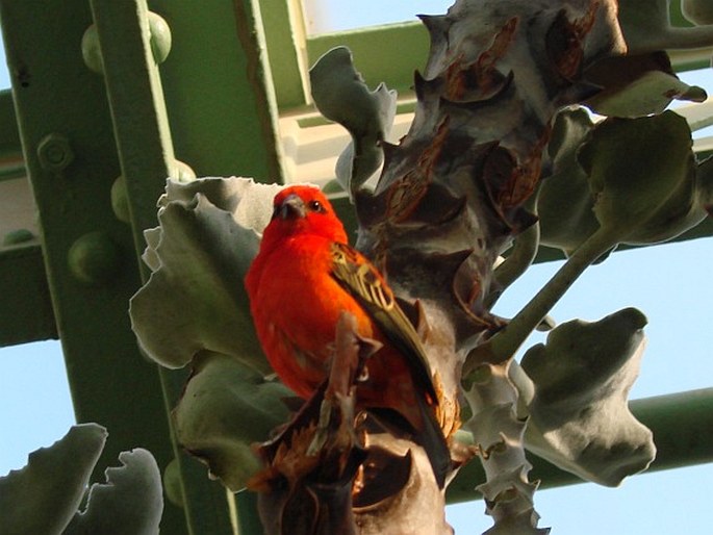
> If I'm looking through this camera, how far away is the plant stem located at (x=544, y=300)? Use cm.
~75.4cm
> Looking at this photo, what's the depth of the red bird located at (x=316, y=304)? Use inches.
~32.1in
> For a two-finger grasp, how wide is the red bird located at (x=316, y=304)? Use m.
~0.049m
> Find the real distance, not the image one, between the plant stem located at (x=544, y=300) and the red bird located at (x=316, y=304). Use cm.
~10.0cm
